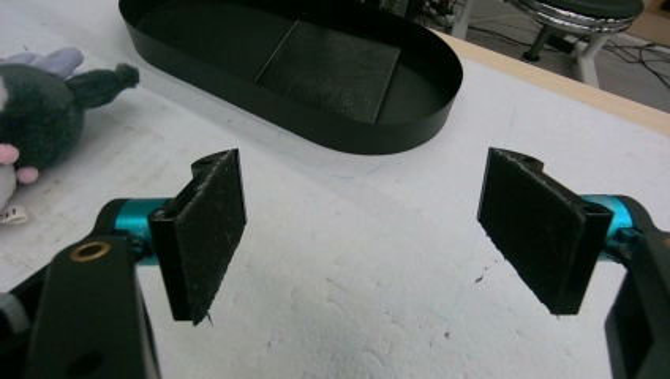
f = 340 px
Between point (466, 237) and point (479, 49), the lens is nearest to point (466, 237).
A string stretched from point (466, 237) to point (629, 54) would measure 216.4 centimeters.
From the lens, point (623, 122) is about 29.7 centimeters away.
Point (579, 341) and point (610, 109) sit about 23.7 centimeters from each other.
Point (429, 176) and point (623, 122) sit about 20.4 centimeters from each other.
